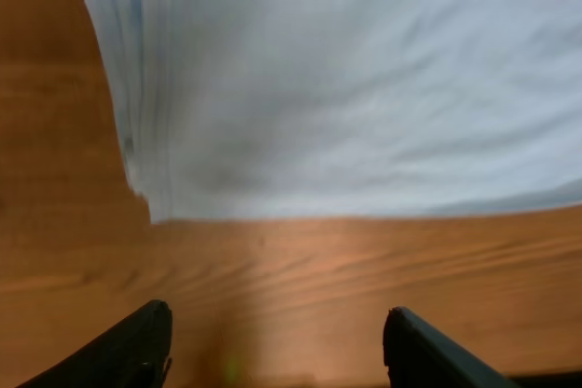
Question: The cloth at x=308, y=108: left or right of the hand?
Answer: right

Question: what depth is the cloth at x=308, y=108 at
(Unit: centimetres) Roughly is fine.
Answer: 22

